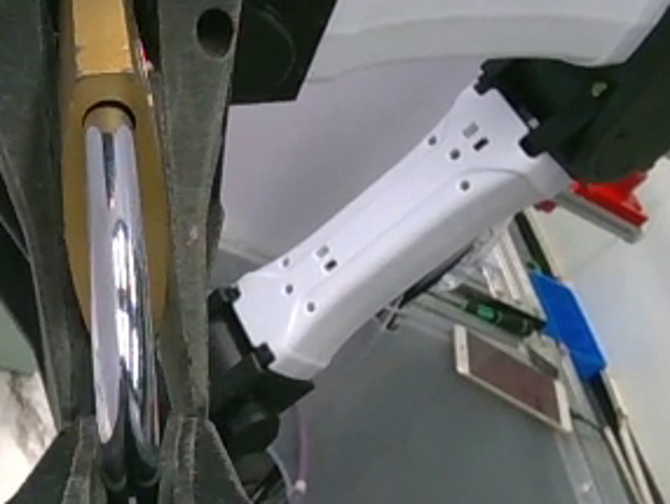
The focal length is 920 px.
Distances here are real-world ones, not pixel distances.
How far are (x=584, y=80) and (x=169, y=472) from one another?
15.79 inches

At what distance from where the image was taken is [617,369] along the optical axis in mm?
3020

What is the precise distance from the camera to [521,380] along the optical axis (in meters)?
1.029

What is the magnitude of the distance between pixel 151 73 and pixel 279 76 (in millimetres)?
146

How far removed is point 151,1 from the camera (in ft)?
0.592

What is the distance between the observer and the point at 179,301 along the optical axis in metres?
0.175

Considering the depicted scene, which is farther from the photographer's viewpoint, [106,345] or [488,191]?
[488,191]

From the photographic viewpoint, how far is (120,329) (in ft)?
0.412

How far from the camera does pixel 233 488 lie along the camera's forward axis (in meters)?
0.106

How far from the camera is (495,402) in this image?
985 mm

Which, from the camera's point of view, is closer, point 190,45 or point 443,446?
point 190,45

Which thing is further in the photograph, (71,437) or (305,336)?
(305,336)

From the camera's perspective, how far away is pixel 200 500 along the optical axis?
0.331ft

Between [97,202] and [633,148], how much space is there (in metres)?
0.399

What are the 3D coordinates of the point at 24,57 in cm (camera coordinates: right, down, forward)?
(-5.9, -3.7, 17.0)

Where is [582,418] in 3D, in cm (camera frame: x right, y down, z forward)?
(27.0, 18.7, 106.4)

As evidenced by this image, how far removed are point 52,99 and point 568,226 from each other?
10.912 feet
